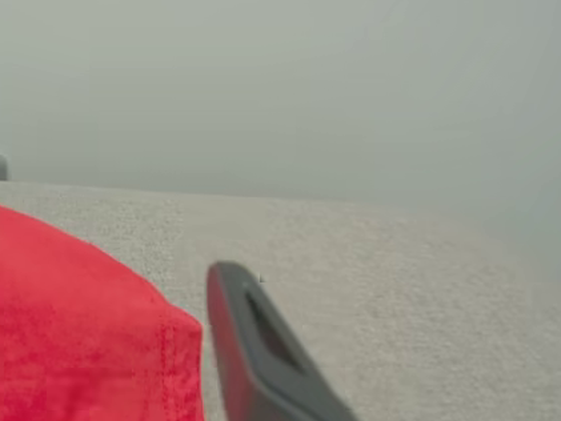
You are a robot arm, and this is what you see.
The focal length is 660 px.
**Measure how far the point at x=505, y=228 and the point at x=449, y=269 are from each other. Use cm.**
43.1 centimeters

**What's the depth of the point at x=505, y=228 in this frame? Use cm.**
82.8 centimeters

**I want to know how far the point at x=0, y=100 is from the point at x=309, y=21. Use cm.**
31.8 centimeters

